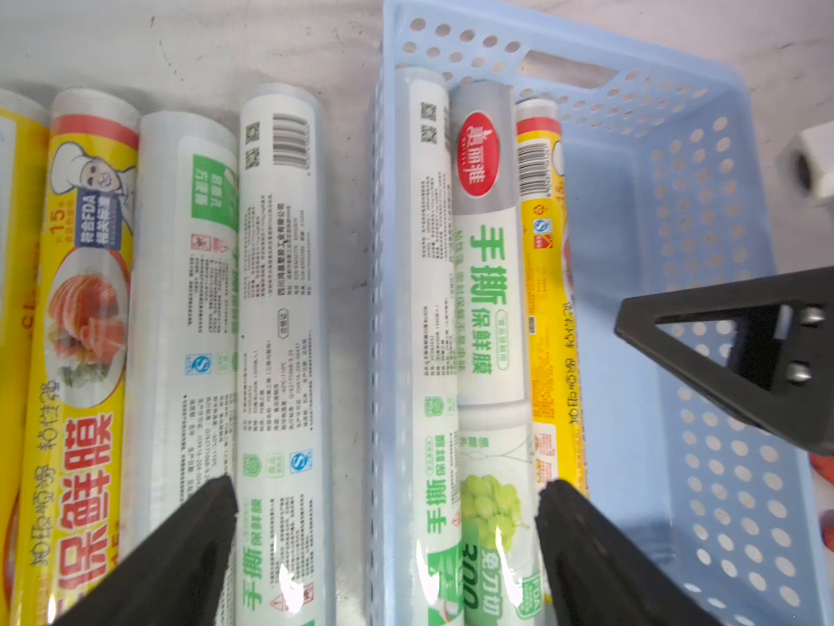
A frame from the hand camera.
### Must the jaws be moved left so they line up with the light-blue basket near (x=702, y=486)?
no

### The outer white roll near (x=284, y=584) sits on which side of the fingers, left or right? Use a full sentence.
To grasp the outer white roll near (x=284, y=584), the jaws have to slide left.

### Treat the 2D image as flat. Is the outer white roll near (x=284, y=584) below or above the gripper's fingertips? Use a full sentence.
In the 2D image, the outer white roll near (x=284, y=584) is below the gripper's fingertips.

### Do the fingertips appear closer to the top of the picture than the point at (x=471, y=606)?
Yes.

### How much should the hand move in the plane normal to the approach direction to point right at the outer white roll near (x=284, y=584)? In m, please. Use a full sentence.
It's 0.049 m left and 0.100 m down in the gripper's frame.

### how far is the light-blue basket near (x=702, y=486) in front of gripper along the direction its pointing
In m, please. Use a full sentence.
Looking down the gripper's axis, the fingertips are behind the light-blue basket near (x=702, y=486) by 0.111 m.

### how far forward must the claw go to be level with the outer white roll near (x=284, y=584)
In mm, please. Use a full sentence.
The gripper's remaining advance to be level with the outer white roll near (x=284, y=584) is 32 mm.

